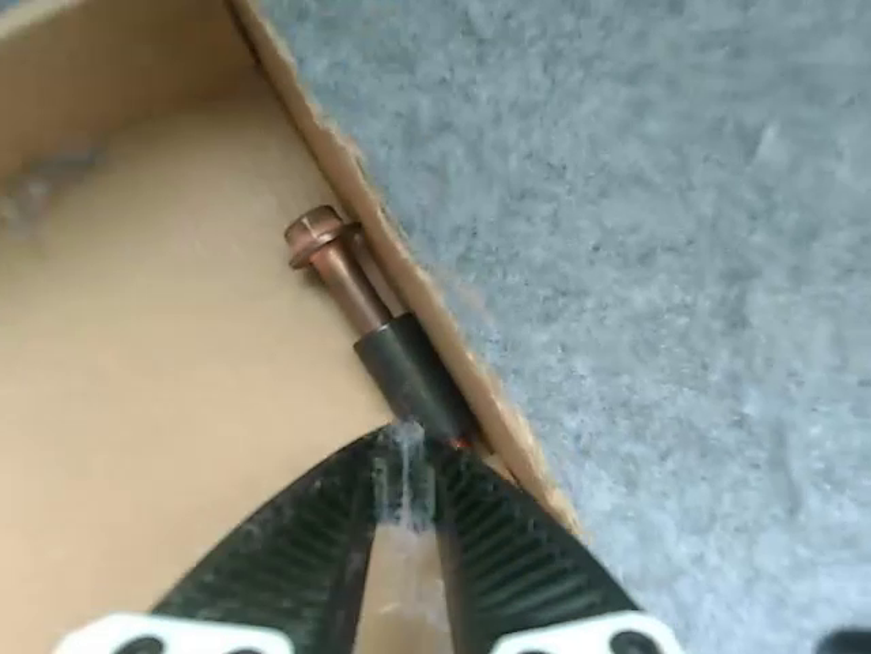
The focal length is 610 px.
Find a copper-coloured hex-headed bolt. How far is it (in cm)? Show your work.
Location: (316, 235)
Edge pixels: (297, 218), (387, 307)
Size in the image = sqrt((387 - 297)^2 + (307 - 218)^2) = 127 px
True size ≈ 3.3 cm
Distance from the camera = focal length * true size / size in the image = 610 * 3.3 / 127 = 15.9 cm
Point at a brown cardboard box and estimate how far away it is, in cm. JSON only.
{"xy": [177, 371], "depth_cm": 17.2}
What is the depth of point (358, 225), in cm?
16.2
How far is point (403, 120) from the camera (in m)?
0.17
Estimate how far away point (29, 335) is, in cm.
16.9
